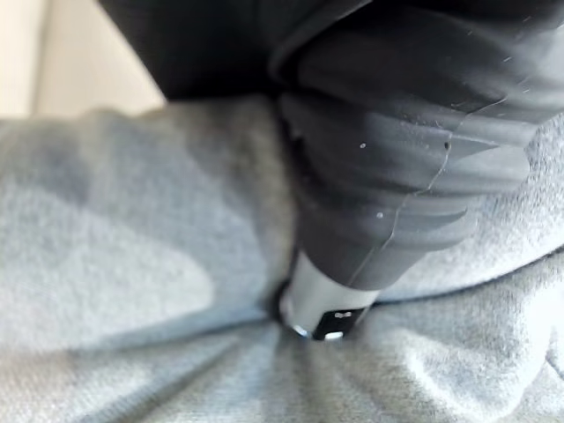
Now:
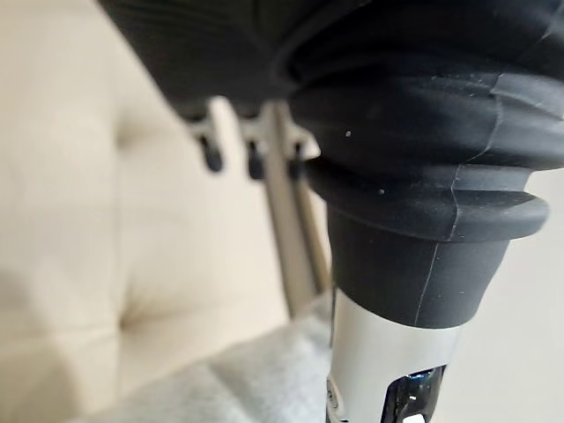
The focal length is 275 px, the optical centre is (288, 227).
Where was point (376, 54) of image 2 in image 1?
on the gripper
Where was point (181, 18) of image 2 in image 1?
on the gripper
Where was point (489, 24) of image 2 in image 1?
on the gripper
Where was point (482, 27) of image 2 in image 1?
on the gripper
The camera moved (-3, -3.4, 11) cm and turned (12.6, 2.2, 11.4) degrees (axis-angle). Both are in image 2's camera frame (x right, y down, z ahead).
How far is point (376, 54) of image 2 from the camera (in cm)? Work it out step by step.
Same point in image 1: it moves with the camera, so can't triangulate
Depth ≈ 6.2 cm
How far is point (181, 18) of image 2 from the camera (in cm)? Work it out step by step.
Same point in image 1: it moves with the camera, so can't triangulate
Depth ≈ 6.8 cm
